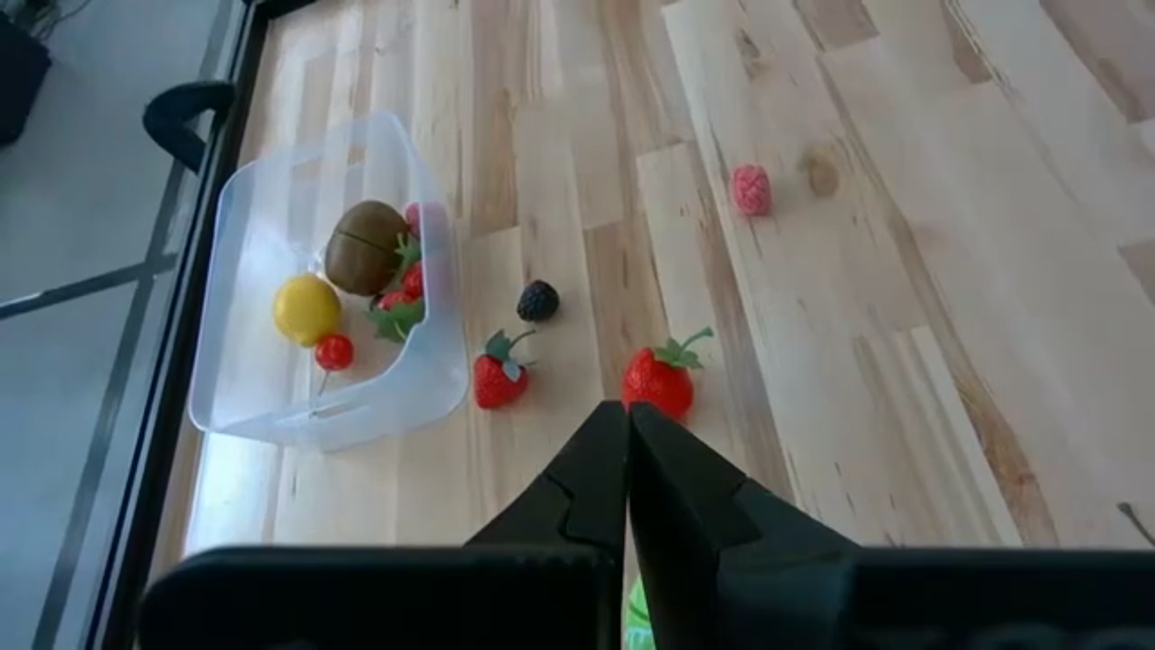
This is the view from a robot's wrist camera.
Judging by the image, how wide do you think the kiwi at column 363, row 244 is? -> 5.1 centimetres
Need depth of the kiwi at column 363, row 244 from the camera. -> 39.1 centimetres
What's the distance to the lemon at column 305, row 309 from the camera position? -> 37.8 centimetres
